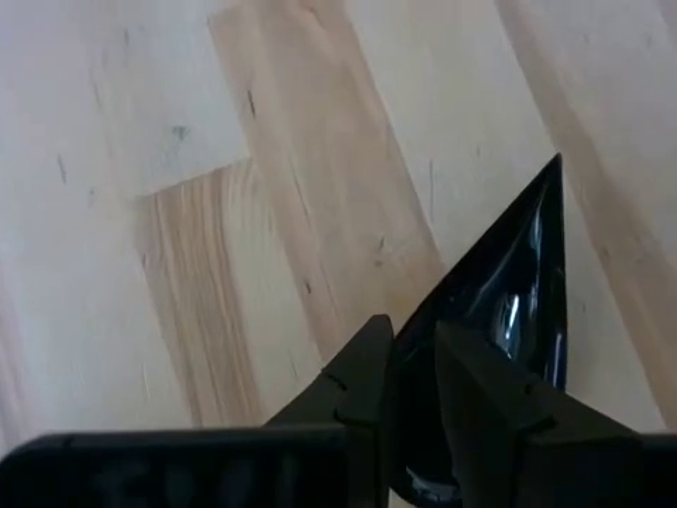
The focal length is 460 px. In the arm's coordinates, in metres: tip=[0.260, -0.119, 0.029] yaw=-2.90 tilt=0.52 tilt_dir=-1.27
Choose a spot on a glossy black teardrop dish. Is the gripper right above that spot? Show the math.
Glossy black teardrop dish: pixel (499, 295)
Spot straight below the gripper: (416, 337)
Gap right in the image ~ 0.022 m
Gap up in the image ~ 0.011 m
Image right, in the arm's axes = (cos(yaw), sin(yaw)) = (cos(-2.90), sin(-2.90)) = (-0.971, -0.239)
Image up, in the arm's axes = (-sin(yaw), cos(yaw)) = (0.239, -0.971)
Move = gap right * image right + gap up * image up = 0.022 * (-0.971, -0.239) + 0.011 * (0.239, -0.971) = (-0.019, -0.016) m
New position = tip + move = (0.260, -0.119) + (-0.019, -0.016) = (0.241, -0.135) m
Length of the move = sqrt((-0.019)**2 + (-0.016)**2) = 0.025 m
Lined up (within 0.02 m)? 0.025 >= 0.02, so no
